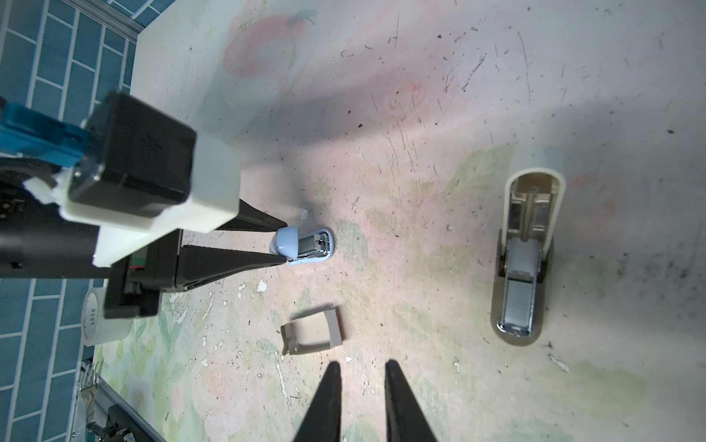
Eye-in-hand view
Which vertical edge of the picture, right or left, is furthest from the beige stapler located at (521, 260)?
left
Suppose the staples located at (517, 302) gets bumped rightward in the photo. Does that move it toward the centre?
no
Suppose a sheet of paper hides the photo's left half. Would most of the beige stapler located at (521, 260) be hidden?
no
